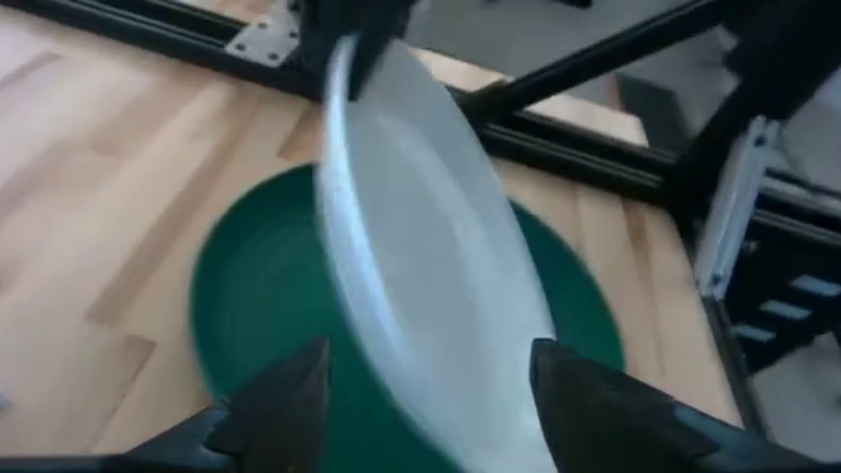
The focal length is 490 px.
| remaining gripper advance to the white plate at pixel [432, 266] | 11 centimetres |
